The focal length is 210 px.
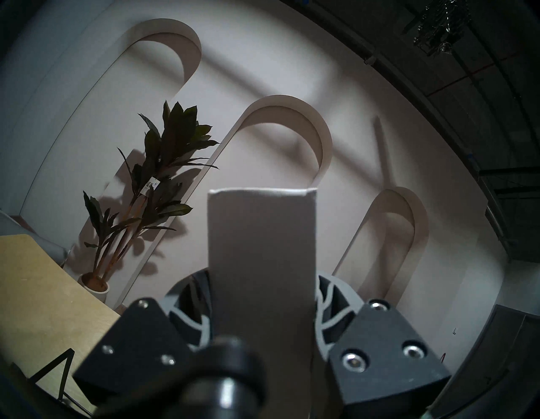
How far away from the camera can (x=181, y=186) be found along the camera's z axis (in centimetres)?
138.9

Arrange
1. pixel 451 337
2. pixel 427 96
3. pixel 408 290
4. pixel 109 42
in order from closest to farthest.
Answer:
pixel 109 42 → pixel 408 290 → pixel 451 337 → pixel 427 96

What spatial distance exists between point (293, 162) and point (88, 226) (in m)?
1.67

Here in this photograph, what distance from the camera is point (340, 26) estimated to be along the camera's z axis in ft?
5.43

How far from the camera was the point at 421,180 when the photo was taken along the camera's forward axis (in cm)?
181.8

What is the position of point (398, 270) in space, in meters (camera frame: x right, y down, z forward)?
(1.362, 0.634, 1.960)

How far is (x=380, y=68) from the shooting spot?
177.2 cm

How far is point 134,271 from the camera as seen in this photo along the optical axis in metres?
1.37

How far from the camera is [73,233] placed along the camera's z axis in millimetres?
1412

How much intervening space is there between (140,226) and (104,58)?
1.46 metres

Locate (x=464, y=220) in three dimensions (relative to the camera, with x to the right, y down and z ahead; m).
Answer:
(2.251, 0.141, 1.944)

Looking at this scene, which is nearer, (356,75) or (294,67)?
(294,67)

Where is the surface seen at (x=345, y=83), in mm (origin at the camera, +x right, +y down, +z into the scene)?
(713, -1102, 1690)

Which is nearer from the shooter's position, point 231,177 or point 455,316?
point 231,177

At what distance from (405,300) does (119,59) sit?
11.247 ft

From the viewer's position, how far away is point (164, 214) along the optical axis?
133.7 cm

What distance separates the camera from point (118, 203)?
134.6cm

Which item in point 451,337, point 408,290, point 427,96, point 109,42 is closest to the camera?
point 109,42

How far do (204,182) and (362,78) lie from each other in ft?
5.59

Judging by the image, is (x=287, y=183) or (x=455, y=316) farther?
(x=455, y=316)

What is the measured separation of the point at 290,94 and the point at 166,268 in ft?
5.60

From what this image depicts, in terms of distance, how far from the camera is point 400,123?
5.867 ft

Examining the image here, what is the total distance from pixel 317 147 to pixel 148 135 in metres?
1.36
